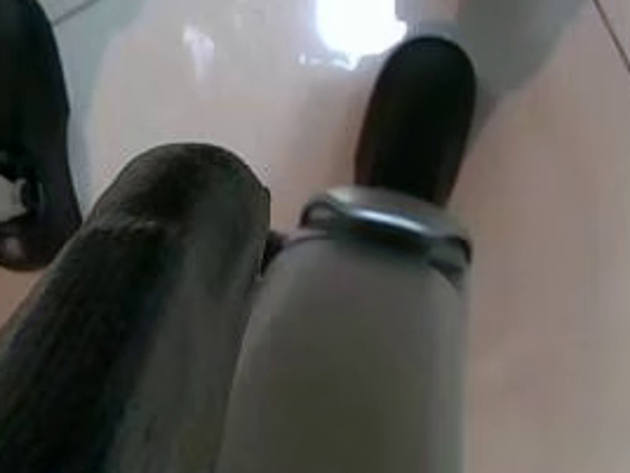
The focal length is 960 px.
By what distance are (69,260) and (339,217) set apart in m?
0.21

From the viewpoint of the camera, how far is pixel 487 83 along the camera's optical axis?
61.5 centimetres

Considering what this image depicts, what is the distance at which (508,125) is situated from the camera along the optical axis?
621mm

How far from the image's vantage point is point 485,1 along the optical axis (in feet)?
1.96

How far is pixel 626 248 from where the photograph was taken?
632 mm

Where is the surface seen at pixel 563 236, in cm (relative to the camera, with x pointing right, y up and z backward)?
(17.3, -0.1, -63.7)

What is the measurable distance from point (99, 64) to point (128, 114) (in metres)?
0.04

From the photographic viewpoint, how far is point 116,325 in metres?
0.07

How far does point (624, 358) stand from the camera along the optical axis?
25.74 inches

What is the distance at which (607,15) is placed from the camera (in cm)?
58.9

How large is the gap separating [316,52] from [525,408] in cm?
29.4

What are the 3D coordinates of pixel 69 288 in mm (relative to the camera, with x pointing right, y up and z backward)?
(-18, -4, -71)

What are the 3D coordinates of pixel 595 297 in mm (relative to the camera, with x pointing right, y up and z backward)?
(197, -44, -645)

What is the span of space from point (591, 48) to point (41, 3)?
0.37 meters

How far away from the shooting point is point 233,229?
94 millimetres

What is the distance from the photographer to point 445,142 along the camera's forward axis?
1.980 ft

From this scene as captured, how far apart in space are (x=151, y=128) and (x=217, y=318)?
588mm

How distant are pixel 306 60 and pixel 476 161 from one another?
0.14 meters
